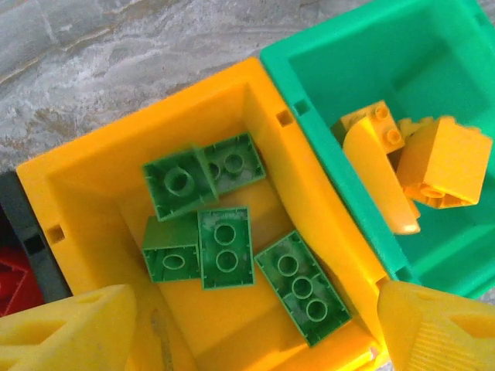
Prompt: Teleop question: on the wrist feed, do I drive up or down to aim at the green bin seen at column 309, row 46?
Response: Go up.

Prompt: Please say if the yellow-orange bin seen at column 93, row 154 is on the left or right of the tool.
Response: Left, no doubt.

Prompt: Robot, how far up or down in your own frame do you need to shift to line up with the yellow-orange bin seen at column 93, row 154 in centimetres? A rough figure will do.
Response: Offset is 3cm up.

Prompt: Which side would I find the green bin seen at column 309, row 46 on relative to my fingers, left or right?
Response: The answer is right.

